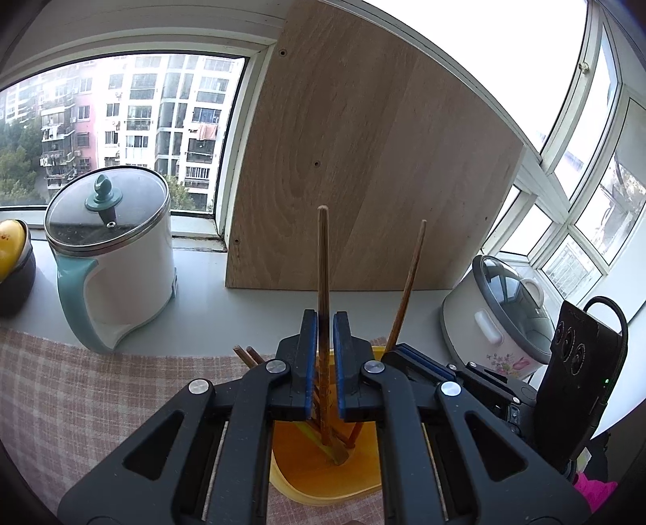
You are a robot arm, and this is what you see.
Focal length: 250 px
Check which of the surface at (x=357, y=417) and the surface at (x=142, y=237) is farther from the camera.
The surface at (x=142, y=237).
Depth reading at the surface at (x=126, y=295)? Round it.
Around 20 cm.
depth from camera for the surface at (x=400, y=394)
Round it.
Around 6 cm.
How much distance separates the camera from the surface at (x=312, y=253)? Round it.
Around 37 cm.
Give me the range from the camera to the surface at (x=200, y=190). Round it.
Around 39 cm.
